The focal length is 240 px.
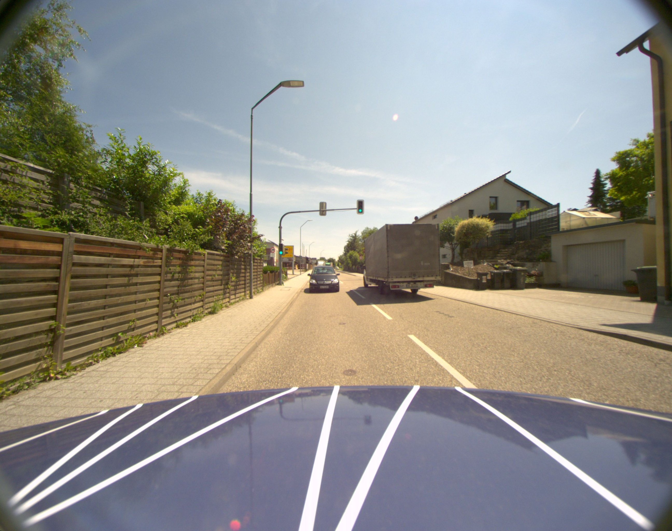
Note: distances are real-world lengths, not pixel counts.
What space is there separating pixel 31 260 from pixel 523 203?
33.7 meters

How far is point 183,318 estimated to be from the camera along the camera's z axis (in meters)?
5.71

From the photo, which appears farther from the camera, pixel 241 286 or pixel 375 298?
pixel 375 298

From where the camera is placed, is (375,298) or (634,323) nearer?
(634,323)

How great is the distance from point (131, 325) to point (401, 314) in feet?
22.6

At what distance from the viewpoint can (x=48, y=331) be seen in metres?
2.89

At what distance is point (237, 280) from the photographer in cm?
918

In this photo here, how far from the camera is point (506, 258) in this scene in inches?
609

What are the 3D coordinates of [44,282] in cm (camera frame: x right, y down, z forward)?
(-350, 17, 281)

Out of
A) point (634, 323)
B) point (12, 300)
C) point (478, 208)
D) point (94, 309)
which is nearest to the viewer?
point (12, 300)

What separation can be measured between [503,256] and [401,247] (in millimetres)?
11029

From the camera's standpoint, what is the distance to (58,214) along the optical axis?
4.05 metres

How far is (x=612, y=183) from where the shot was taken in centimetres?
1724

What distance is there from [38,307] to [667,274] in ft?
43.6

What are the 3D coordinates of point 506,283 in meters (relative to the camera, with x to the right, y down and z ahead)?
(8.40, 0.74, 11.69)

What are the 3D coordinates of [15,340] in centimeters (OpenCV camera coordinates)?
(-354, 80, 259)

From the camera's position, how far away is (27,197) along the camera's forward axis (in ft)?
12.5

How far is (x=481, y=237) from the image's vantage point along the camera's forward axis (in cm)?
1557

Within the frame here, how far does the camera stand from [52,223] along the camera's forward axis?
406 cm

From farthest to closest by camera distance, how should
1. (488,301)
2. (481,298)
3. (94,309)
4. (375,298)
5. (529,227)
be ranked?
1. (529,227)
2. (375,298)
3. (481,298)
4. (488,301)
5. (94,309)

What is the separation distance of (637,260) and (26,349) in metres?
16.5

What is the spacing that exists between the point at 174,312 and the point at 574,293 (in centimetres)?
1554
